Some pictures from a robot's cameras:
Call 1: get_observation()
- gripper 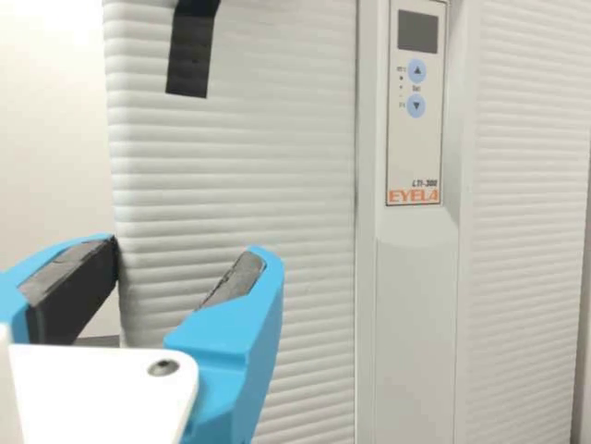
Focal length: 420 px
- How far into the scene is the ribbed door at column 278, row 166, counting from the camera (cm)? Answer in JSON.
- {"estimate_cm": 25.8}
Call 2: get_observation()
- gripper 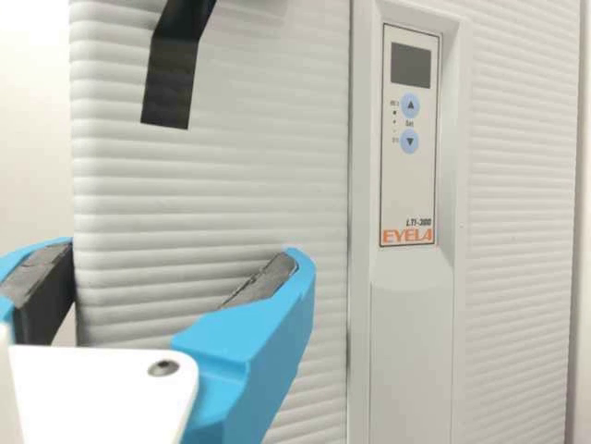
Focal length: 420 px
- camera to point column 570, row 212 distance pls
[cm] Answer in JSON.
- {"estimate_cm": 36.7}
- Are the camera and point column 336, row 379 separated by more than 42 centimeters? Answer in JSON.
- {"estimate": false}
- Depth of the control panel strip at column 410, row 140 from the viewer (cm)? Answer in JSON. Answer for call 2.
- {"estimate_cm": 27.9}
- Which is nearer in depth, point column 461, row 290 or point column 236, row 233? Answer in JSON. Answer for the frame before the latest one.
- {"estimate": "point column 236, row 233"}
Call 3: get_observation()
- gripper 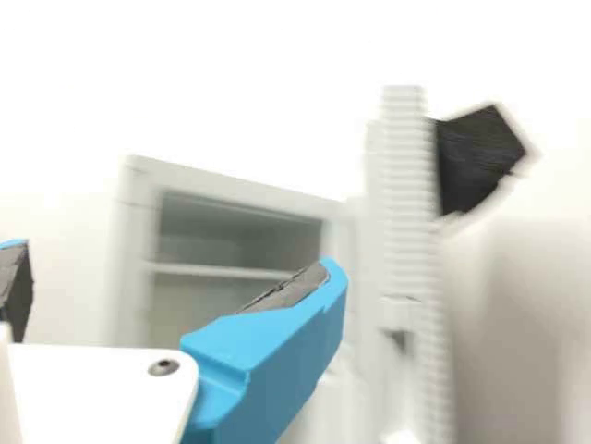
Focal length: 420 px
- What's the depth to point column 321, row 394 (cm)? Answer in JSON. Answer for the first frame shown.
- {"estimate_cm": 28.9}
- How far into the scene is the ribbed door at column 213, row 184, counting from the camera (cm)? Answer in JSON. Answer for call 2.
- {"estimate_cm": 21.7}
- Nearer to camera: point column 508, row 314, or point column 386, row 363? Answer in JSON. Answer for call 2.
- {"estimate": "point column 386, row 363"}
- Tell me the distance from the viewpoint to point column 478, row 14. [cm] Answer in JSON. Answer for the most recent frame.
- {"estimate_cm": 58.3}
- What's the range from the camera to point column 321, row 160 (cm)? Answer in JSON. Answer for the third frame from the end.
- {"estimate_cm": 26.9}
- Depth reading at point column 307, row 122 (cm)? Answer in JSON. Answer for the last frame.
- {"estimate_cm": 56.1}
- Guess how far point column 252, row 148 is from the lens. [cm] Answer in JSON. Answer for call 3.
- {"estimate_cm": 51.9}
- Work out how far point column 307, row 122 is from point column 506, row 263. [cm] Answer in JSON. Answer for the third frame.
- {"estimate_cm": 30.4}
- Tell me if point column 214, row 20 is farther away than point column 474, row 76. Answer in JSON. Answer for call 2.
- {"estimate": false}
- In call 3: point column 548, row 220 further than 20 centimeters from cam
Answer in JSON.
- {"estimate": true}
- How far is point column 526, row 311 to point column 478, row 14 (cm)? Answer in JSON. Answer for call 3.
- {"estimate_cm": 40.3}
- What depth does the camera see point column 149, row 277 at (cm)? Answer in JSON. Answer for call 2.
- {"estimate_cm": 20.6}
